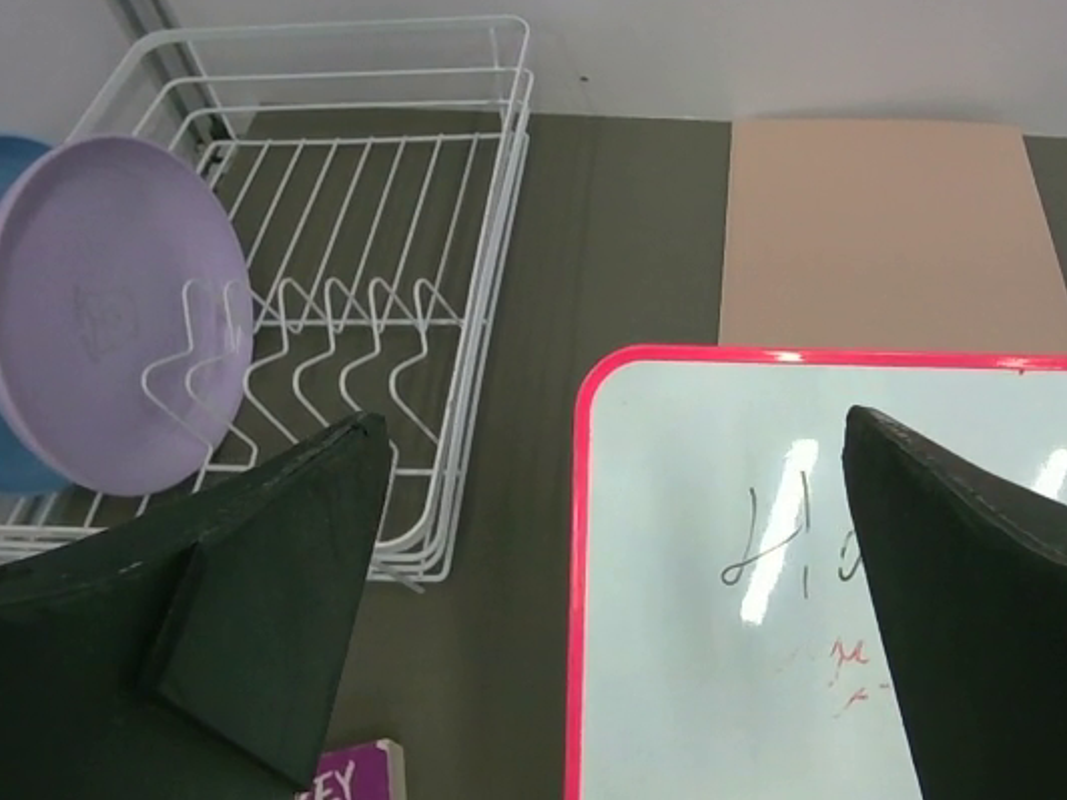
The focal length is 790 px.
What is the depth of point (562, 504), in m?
0.474
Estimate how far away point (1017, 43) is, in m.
0.604
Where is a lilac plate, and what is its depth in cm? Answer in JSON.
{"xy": [97, 237], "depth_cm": 42.4}
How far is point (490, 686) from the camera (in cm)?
41.2
